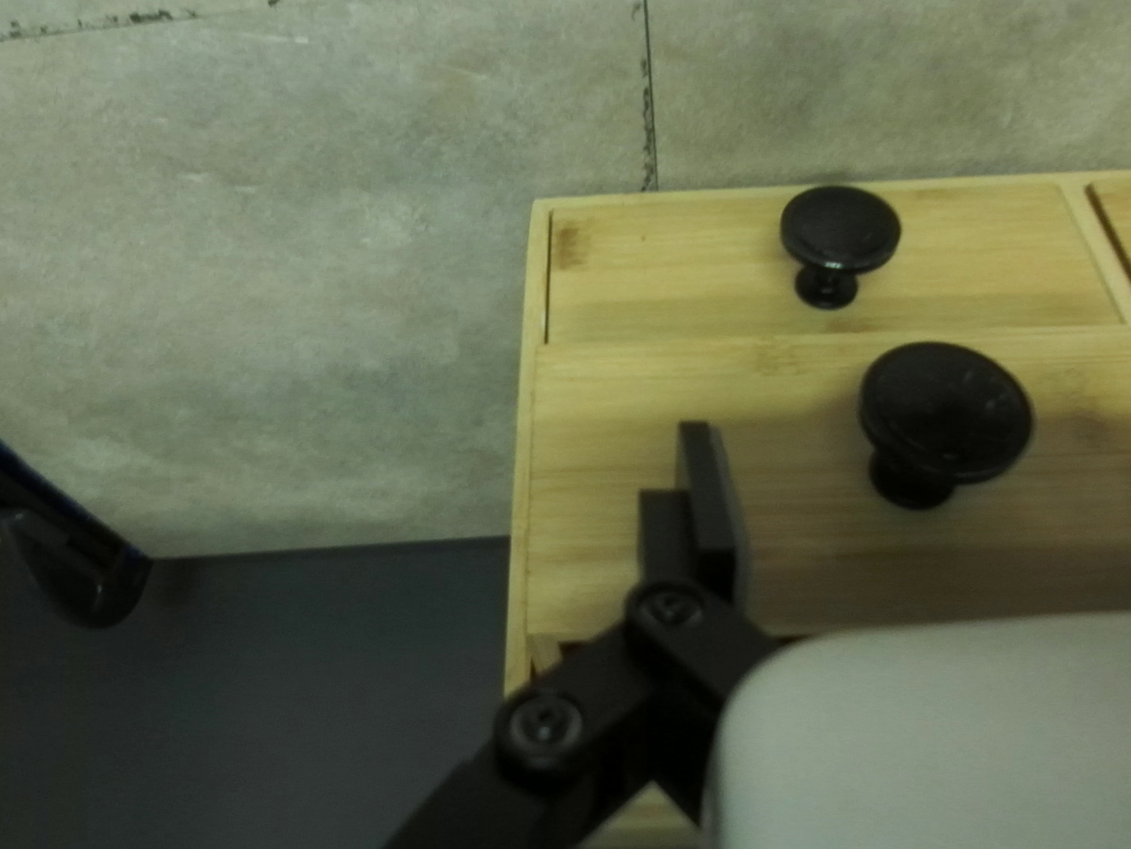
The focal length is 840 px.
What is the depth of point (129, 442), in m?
0.384
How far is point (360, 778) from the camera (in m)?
0.453
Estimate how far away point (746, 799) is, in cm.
6.9
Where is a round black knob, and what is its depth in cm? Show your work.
Pixel: (840, 225)
Edges: (794, 257), (900, 225)
Span in the image = sqrt((900 - 794)^2 + (257 - 225)^2) = 111 px
Physical span: about 2.9 cm
Depth = focal length * physical span / span in the image = 840 * 2.9 / 111 = 21.9 cm
